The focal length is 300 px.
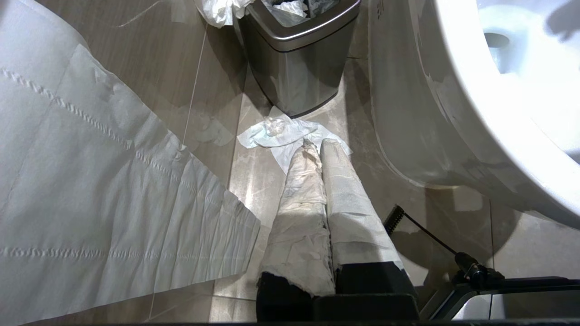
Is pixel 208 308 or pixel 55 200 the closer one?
pixel 55 200

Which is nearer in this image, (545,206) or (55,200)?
(55,200)

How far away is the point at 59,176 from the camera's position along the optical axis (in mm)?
113

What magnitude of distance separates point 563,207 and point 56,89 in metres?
0.380

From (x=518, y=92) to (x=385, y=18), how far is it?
26.8 cm

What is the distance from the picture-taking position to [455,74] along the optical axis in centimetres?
30.6

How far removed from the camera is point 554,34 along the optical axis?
1.566ft

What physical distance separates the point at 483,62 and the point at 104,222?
359 millimetres

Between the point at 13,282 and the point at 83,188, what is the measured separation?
0.130ft

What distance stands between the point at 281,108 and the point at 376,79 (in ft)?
0.777

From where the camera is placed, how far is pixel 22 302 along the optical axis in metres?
0.105

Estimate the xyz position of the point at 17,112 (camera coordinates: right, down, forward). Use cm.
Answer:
(-8.9, -1.8, 9.5)

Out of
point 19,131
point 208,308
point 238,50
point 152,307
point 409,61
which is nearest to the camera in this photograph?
point 19,131

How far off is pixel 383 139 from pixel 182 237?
57.8 cm

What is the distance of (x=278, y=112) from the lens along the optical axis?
2.424ft

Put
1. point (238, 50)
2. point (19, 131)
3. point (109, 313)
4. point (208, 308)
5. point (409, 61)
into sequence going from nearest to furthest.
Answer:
point (19, 131)
point (109, 313)
point (409, 61)
point (208, 308)
point (238, 50)

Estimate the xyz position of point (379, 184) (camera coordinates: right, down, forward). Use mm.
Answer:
(213, 43, 712)

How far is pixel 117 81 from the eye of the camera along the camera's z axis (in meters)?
0.135

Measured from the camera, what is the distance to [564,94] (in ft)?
1.481

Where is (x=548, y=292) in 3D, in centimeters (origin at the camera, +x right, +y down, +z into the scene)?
(36.0, 17.7, 41.0)

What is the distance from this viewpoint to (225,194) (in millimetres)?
332

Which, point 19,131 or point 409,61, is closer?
point 19,131

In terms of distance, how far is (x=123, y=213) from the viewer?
0.155 metres
